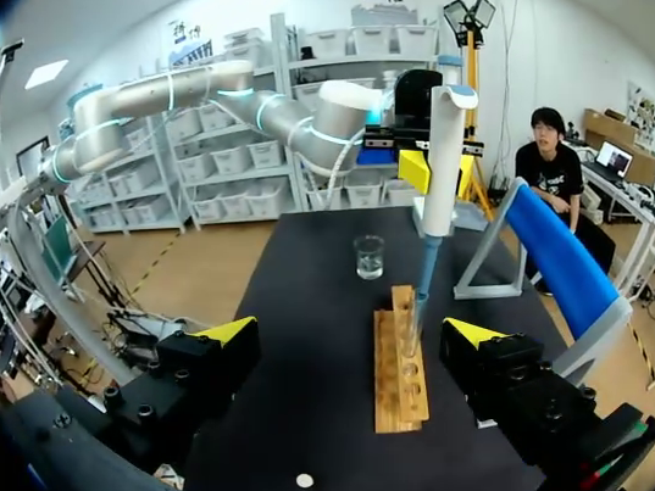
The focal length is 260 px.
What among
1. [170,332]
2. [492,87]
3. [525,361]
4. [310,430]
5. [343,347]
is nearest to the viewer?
[525,361]

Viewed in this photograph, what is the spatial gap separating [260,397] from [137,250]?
284.0cm

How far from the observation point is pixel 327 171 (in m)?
0.446

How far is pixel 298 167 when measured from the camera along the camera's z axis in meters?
1.989

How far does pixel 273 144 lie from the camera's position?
1.926 meters

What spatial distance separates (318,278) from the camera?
608 mm

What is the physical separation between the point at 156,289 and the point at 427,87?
2.272 meters

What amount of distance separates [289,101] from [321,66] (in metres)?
1.766

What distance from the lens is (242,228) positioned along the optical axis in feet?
7.838

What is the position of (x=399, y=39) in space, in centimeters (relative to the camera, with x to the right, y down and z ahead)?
(46.9, -143.8, 132.0)

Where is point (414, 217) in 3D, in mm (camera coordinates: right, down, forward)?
(259, -84, 740)

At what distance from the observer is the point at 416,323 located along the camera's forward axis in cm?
28.0

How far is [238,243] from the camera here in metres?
2.189

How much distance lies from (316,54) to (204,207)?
5.529ft

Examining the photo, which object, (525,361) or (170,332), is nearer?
(525,361)

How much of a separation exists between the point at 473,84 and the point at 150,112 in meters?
1.903

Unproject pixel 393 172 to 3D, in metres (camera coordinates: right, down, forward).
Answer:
(0.592, -0.664, 2.217)

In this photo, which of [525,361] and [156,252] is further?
[156,252]

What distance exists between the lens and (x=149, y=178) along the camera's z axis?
241.0cm

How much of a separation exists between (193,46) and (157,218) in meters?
1.956

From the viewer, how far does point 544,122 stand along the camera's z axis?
808 mm

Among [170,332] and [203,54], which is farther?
[203,54]

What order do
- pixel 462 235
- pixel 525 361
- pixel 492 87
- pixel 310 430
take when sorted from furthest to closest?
pixel 492 87 > pixel 462 235 > pixel 310 430 > pixel 525 361
